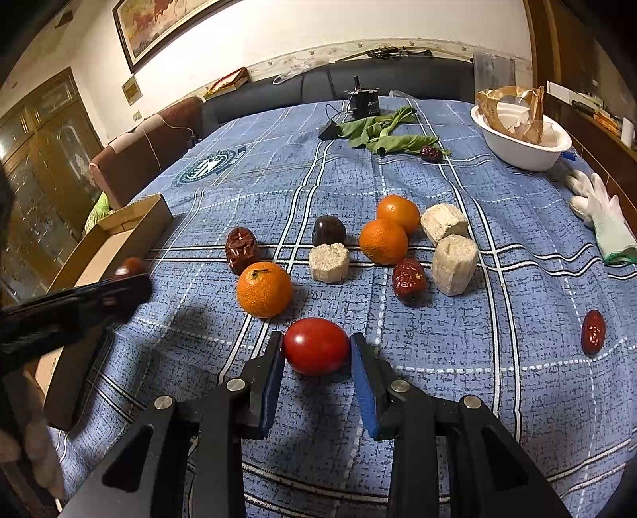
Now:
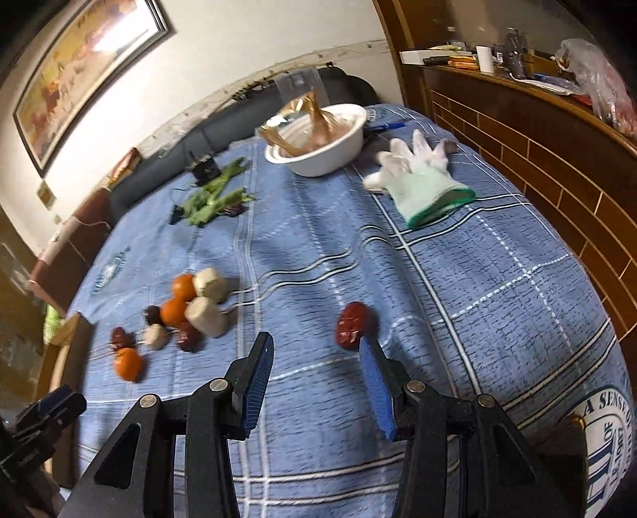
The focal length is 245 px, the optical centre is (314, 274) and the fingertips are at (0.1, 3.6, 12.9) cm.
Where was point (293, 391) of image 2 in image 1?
[548, 386]
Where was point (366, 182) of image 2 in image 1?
[574, 200]
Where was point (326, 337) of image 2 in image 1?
[574, 335]
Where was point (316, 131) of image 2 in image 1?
[532, 126]
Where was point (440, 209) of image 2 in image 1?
[620, 258]
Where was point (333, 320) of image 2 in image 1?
[574, 320]
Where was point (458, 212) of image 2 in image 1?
[628, 267]
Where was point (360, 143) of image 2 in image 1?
[555, 159]
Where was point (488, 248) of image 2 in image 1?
out of view
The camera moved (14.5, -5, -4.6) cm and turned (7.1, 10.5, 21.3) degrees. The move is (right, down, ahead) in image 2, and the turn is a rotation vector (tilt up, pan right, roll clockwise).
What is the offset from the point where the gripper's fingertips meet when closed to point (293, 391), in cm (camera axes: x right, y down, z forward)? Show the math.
Match in image 1: (548, 386)
Lens distortion: too large to triangulate
Depth: about 14.2 cm
Right of the camera: about -1.3 cm
Down from the camera: about 7.4 cm
Offset = (right, down, depth) - fingertips = (-1.3, 7.4, 14.2) - (0.1, 3.6, 12.9) = (-1.4, 3.8, 1.3) cm
Between the fingers? no
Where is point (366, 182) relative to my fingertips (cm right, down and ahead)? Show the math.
Match in image 1: (574, 200)
Lens distortion: too large to triangulate
Depth: about 23.3 cm
Right of the camera: about 5.3 cm
Down from the camera: about -9.4 cm
Offset = (right, down, depth) - fingertips = (5.3, -9.4, 23.3) - (0.1, 3.6, 12.9) = (5.2, -13.0, 10.4) cm
Between the fingers? no
